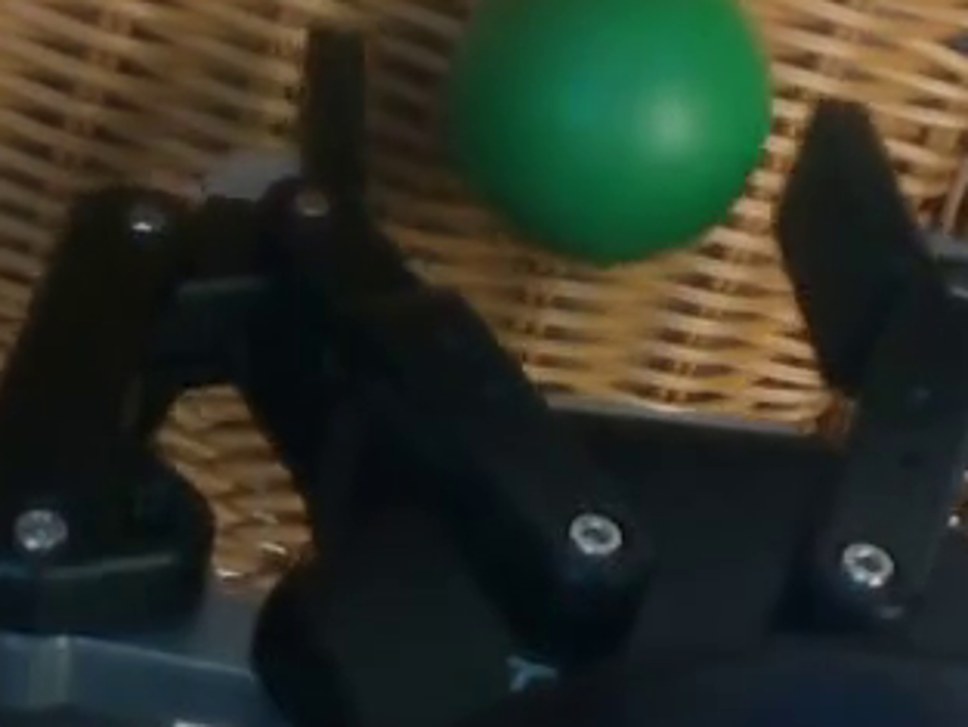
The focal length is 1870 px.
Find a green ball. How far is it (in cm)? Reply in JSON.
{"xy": [607, 91], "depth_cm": 22.0}
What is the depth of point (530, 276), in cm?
29.5
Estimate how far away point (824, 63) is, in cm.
28.7
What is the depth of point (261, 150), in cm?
27.6
